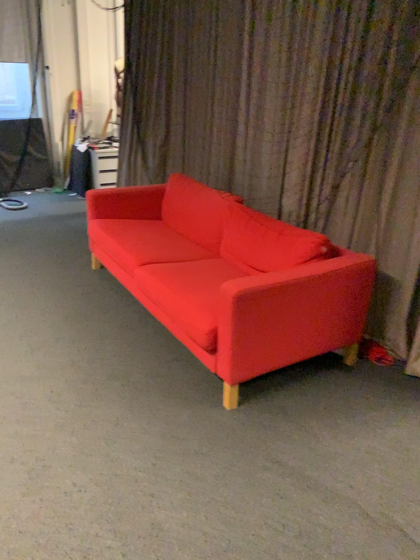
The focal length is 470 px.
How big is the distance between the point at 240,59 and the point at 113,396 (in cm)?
257

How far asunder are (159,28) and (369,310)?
324cm

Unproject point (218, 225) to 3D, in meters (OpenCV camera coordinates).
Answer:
(0.06, -0.33, 3.12)

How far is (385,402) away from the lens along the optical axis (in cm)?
233

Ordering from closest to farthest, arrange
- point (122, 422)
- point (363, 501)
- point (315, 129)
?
1. point (363, 501)
2. point (122, 422)
3. point (315, 129)

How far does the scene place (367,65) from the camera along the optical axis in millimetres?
2453

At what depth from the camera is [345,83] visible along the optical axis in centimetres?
258

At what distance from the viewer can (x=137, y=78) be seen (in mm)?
4613

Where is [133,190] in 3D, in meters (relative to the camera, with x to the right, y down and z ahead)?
(-0.60, -0.67, 3.71)

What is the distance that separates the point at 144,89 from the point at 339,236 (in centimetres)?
277

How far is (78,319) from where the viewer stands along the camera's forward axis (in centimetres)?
299

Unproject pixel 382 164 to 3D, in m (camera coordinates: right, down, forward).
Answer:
(0.92, -0.58, 2.46)

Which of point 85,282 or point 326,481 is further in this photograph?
point 85,282

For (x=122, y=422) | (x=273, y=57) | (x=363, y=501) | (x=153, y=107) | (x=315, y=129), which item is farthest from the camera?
(x=153, y=107)

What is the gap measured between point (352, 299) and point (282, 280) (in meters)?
0.52

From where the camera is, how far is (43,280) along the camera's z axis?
356cm

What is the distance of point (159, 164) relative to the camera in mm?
4602

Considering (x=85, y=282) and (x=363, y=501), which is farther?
(x=85, y=282)

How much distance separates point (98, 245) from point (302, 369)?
181 cm

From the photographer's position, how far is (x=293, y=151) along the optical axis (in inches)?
118

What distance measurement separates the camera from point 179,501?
174 centimetres

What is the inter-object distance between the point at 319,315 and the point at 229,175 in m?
1.88

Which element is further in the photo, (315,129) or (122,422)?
(315,129)
